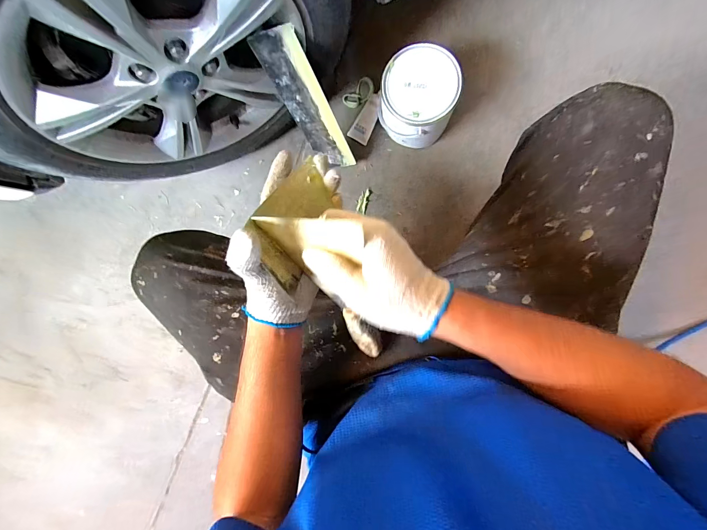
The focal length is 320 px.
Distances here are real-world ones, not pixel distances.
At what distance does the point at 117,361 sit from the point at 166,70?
0.846 metres

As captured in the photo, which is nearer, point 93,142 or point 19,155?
point 19,155

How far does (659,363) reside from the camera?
0.847ft

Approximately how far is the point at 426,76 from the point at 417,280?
1.777ft

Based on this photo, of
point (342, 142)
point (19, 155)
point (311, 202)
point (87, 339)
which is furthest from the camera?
point (87, 339)

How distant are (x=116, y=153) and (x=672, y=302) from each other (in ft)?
3.950

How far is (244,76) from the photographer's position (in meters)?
0.597

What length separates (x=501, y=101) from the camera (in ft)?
2.470

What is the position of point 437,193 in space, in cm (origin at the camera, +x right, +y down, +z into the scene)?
(19.7, -16.7, 75.7)

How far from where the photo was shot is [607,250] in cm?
33.7

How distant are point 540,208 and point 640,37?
0.708 metres

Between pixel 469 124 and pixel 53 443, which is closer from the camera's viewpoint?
pixel 469 124

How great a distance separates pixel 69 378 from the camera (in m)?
1.003

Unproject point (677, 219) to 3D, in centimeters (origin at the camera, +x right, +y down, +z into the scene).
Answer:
(72.9, -10.3, 73.0)

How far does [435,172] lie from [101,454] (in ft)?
4.551

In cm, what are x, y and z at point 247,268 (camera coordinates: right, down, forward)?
(-8.4, 0.3, 25.7)

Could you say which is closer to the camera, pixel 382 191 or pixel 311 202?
pixel 311 202

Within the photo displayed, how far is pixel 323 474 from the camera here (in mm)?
266

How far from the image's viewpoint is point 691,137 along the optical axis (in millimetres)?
729

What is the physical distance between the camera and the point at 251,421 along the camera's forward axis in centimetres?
32.0

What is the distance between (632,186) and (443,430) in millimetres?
310

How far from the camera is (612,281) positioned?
34.4 centimetres

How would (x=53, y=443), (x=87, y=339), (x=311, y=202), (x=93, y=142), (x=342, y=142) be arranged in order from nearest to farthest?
1. (x=311, y=202)
2. (x=93, y=142)
3. (x=342, y=142)
4. (x=87, y=339)
5. (x=53, y=443)
